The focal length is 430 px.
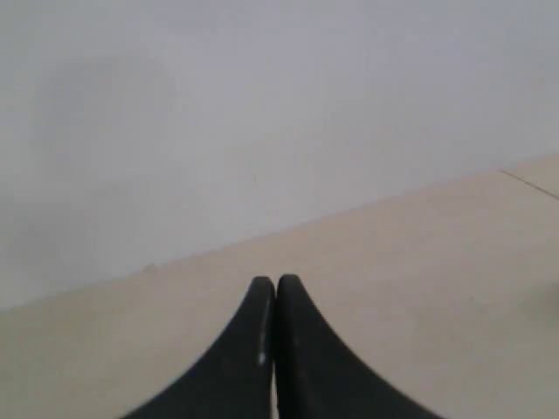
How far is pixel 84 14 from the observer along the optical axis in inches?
22.40

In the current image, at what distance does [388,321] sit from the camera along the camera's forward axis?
44.3 cm

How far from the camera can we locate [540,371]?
34.2 centimetres

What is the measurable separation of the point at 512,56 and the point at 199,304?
0.58 metres

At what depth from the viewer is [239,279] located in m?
0.61

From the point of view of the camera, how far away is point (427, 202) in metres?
0.67

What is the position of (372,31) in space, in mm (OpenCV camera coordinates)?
(134, -226, 614)

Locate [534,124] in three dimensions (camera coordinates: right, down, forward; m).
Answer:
(0.407, -0.106, 0.690)

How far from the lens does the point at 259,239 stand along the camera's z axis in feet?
2.35

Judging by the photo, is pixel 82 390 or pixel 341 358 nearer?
pixel 341 358

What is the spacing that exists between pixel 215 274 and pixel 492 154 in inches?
18.94

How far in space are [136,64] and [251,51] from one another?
0.16 metres

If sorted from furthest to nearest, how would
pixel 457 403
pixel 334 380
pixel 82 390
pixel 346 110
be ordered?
pixel 346 110 > pixel 82 390 > pixel 457 403 > pixel 334 380

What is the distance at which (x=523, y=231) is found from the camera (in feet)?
1.73

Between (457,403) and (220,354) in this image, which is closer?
(220,354)

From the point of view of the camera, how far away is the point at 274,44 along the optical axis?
609 mm

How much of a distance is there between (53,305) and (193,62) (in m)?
0.45
